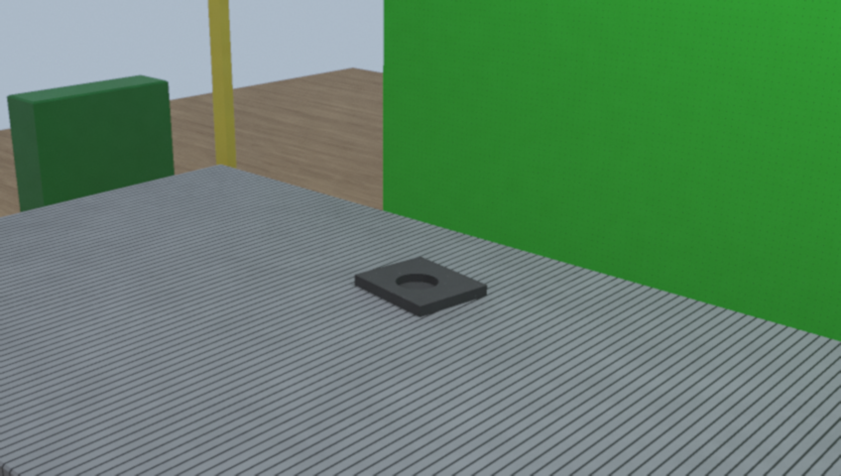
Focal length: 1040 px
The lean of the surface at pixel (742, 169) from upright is 0 degrees.
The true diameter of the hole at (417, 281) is 43 mm.
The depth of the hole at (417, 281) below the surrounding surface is 9 mm.
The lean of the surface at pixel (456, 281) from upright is 90 degrees.
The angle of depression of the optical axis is 19 degrees.
